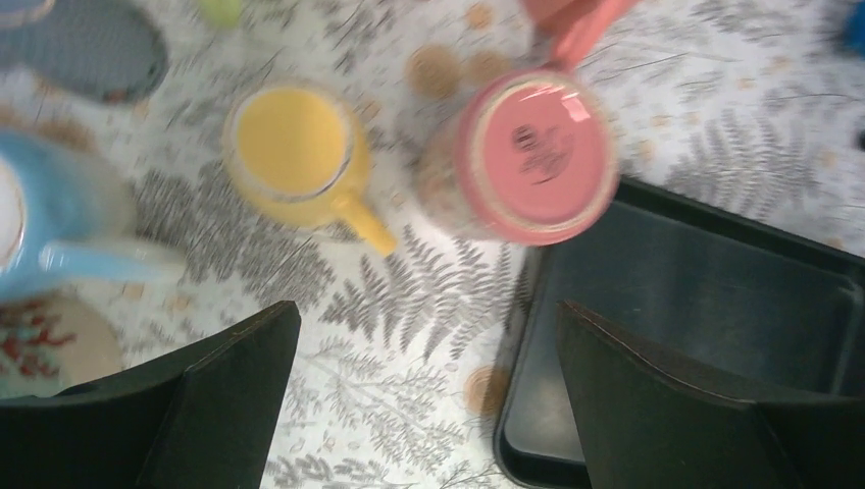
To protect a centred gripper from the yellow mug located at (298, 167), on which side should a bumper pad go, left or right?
left

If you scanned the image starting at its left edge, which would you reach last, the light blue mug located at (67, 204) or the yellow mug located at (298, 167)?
the yellow mug

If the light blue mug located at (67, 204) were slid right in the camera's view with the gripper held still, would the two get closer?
yes

